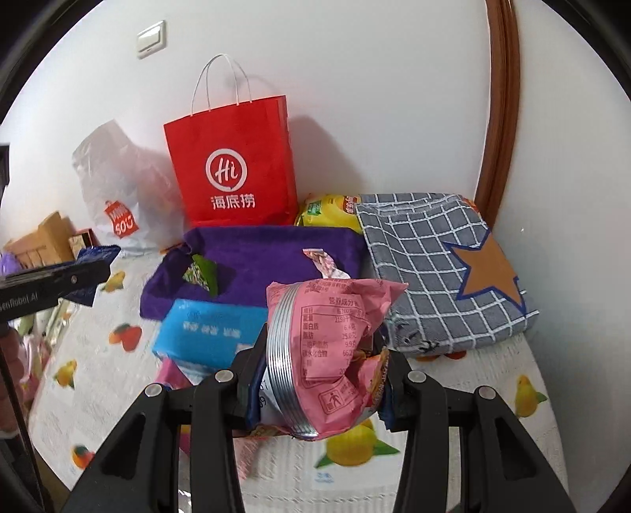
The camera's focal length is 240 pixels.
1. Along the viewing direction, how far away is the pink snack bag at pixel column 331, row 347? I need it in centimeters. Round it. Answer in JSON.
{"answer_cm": 8}
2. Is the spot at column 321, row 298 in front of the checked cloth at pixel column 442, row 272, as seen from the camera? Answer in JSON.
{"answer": true}
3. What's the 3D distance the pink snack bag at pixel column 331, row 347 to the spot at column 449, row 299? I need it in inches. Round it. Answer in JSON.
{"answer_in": 12}
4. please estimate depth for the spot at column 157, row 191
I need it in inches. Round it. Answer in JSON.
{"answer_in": 16}
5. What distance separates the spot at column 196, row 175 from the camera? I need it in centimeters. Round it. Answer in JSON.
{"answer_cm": 40}
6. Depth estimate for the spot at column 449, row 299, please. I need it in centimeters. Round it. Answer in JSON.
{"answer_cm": 32}
